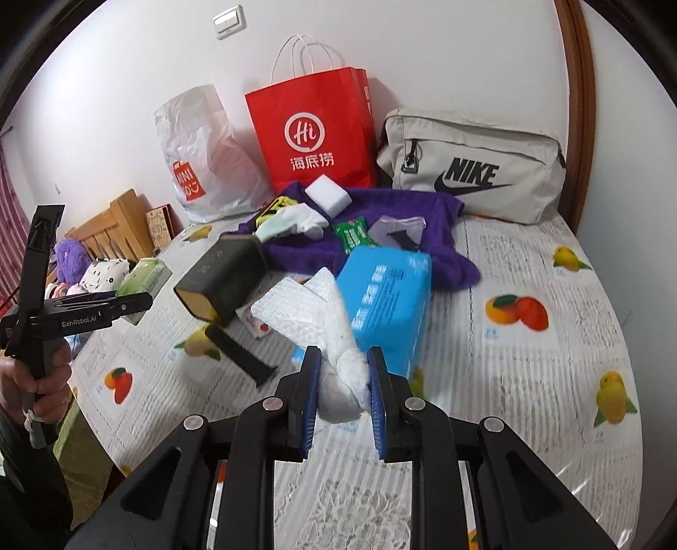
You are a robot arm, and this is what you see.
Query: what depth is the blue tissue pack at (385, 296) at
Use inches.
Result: 8.9in.
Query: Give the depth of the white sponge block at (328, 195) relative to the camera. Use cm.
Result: 44.9cm.
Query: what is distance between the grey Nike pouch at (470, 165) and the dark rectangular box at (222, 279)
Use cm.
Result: 41.5cm.
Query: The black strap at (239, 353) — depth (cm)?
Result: 27.8cm.
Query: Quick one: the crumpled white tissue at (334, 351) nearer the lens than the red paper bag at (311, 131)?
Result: Yes.
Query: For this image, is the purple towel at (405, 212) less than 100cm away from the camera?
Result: Yes.
